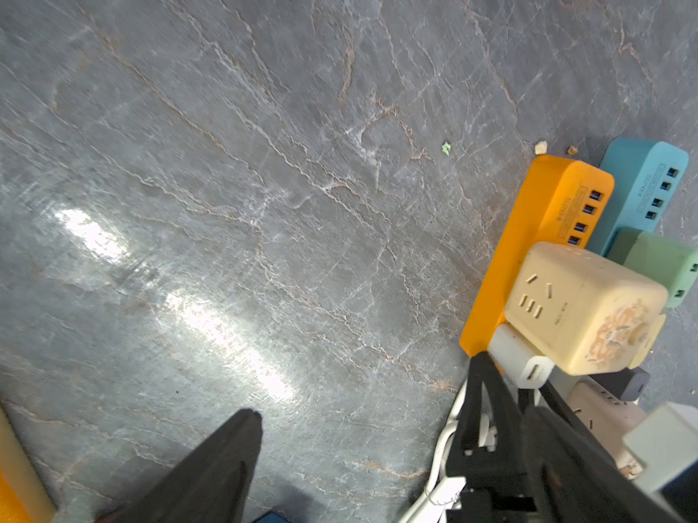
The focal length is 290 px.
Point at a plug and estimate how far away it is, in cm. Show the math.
Position in the image: (582, 306)
Edges: (557, 365), (605, 258)
Size in the image = √((605 - 557)² + (365 - 258)²) = 117 px
Physical size ≈ 6.4 cm
Depth = focal length · physical size / size in the image = 290 · 6.4 / 117 = 15.9 cm
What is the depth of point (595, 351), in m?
0.162
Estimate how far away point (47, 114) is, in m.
0.125
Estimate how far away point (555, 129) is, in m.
0.208
